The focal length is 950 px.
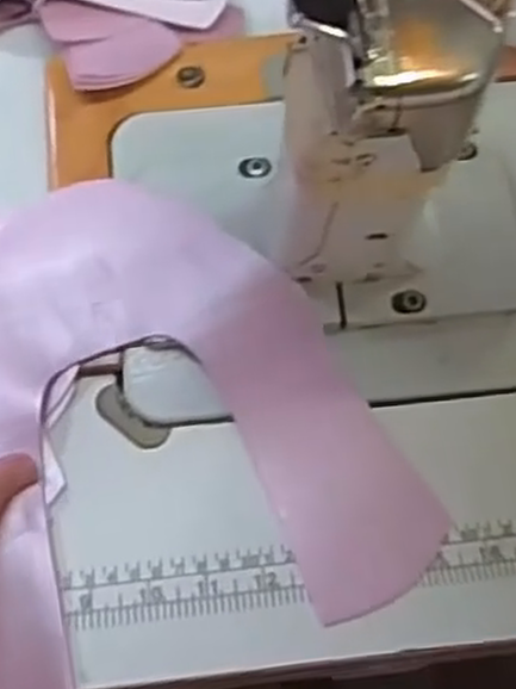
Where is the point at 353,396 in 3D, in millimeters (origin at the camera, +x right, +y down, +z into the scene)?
(46, 25, 466)

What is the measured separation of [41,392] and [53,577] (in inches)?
3.45

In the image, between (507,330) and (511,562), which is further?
(507,330)

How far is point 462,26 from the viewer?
0.337 meters

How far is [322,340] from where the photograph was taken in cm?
46.9

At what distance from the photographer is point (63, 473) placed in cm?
45.7

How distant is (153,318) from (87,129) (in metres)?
0.120

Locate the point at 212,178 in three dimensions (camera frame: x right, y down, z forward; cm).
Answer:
(-2.4, -8.9, 50.1)

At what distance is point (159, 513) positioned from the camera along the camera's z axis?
1.485ft

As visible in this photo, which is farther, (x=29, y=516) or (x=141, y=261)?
(x=141, y=261)

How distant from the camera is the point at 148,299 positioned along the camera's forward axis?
480mm

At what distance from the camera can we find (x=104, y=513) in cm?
45.1

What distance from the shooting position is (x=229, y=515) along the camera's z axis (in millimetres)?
451

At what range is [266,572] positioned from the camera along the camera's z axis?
438 millimetres

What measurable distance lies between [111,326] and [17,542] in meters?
0.112

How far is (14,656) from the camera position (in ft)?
1.354

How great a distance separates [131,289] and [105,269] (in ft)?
0.060

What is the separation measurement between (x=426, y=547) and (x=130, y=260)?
20.1 cm

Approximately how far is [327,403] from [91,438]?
115 millimetres

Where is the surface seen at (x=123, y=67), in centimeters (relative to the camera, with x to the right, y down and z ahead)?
(-7.7, -15.9, 53.0)
